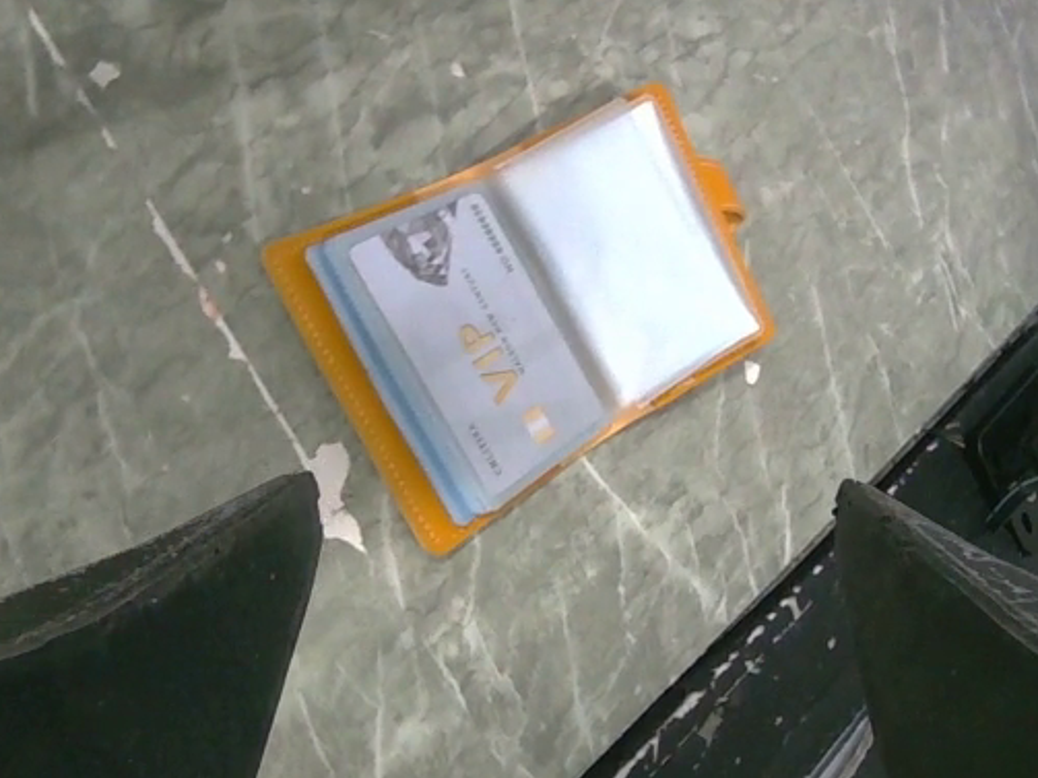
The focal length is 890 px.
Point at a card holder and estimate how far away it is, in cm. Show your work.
Location: (531, 298)
Edge pixels: (464, 169), (615, 432)
Size in pixels = sqrt((615 - 464)**2 + (432 - 169)**2) = 303 px
Actual size ~ 10.2 cm
Distance from the camera = focal length * actual size / size in pixels = 890 * 10.2 / 303 = 30.0 cm
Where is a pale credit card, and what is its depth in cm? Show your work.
Location: (446, 277)
Edge pixels: (410, 217), (553, 463)
Size in pixels = sqrt((553 - 410)**2 + (463 - 217)**2) = 285 px
Actual size ~ 8.9 cm
Distance from the camera = focal length * actual size / size in pixels = 890 * 8.9 / 285 = 27.8 cm
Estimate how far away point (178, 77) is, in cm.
25.7
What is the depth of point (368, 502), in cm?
26.6
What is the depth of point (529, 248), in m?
0.298
